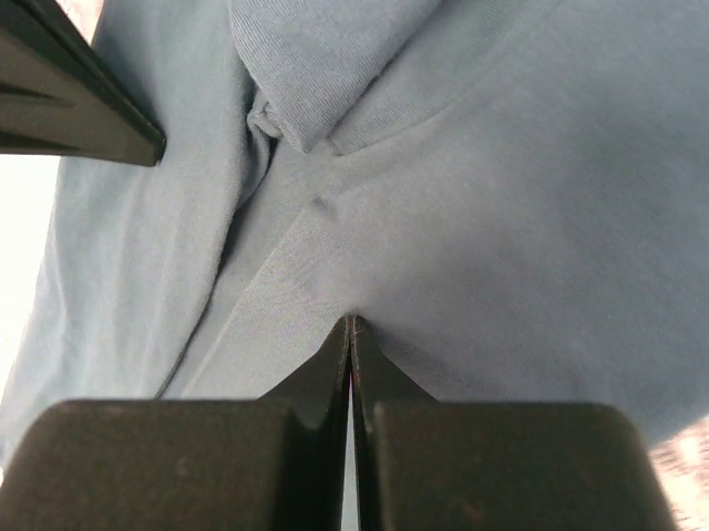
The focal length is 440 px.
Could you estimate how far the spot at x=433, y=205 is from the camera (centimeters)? It's 13.1 centimeters away.
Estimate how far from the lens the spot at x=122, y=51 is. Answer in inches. The depth is 7.1 inches.
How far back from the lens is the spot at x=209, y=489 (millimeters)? It's 30 millimeters away.
